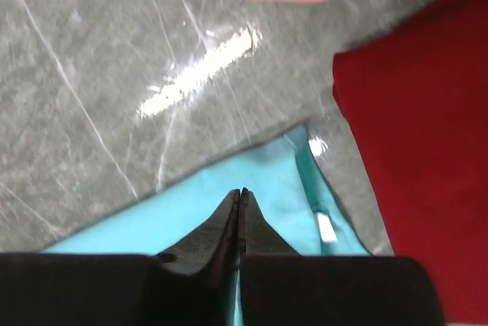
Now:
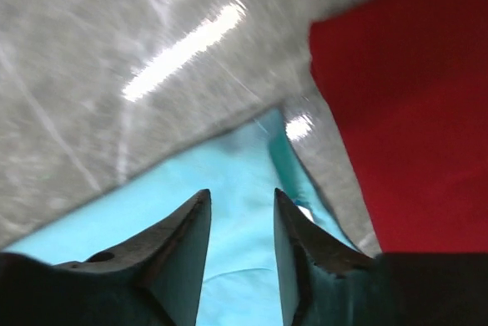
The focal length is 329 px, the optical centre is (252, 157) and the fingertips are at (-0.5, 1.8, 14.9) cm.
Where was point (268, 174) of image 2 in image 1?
[294, 183]
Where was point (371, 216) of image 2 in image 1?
[385, 222]
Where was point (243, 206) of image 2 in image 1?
[271, 211]
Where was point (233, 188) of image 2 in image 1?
[263, 194]
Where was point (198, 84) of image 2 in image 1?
[234, 103]
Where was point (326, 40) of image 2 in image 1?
[347, 68]
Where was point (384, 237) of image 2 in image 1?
[397, 242]
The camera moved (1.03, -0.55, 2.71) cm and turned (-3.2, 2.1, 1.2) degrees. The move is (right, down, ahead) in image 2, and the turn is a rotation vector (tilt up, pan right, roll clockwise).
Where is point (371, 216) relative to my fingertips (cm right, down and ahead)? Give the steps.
Match in image 1: (385, 222)
Lens distortion: small
With the camera's turn undone = (385, 222) rotated by (3.2, -2.1, -1.2) degrees = (371, 200)
Shift in y = 200 - 216 = -16 px
Pixels from centre = 200 - 157 = 43 px
Depth = (focal length × move down - pixels from centre × move ahead) / shift = (329 × (-0.55) - 43 × 2.71) / (-16) = (-180.95 - 116.53) / (-16) = -297.48 / (-16) = 18.6 cm
Right of the camera = (x - centre x) × depth / focal length = (371 - 252) × 18.6 / 329 = 6.7 cm
Down from the camera = (y - centre y) × depth / focal length = (216 - 157) × 18.6 / 329 = 3.3 cm
From the fingertips = (right, down, depth) - fingertips = (6.7, 3.3, 18.6) - (-0.5, 1.8, 14.9) = (7.2, 1.5, 3.7) cm
Between the fingers? no
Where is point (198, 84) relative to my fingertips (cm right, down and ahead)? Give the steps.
Match in image 1: (234, 103)
Lens distortion: small
With the camera's turn undone = (234, 103) rotated by (3.2, -2.1, -1.2) degrees = (220, 84)
Shift in x = 220 - 198 = 22 px
Pixels from centre = 220 - 252 = -32 px
Depth = (focal length × move right - pixels from centre × move ahead) / shift = (329 × 1.03 - (-32) × 2.71) / 22 = (338.87 - (-86.72)) / 22 = 425.59 / 22 = 19.3 cm
Right of the camera = (x - centre x) × depth / focal length = (198 - 252) × 19.3 / 329 = -3.2 cm
Down from the camera = (y - centre y) × depth / focal length = (84 - 157) × 19.3 / 329 = -4.3 cm
From the fingertips = (right, down, depth) - fingertips = (-3.2, -4.3, 19.3) - (-0.5, 1.8, 14.9) = (-2.7, -6.1, 4.4) cm
Between the fingers? no
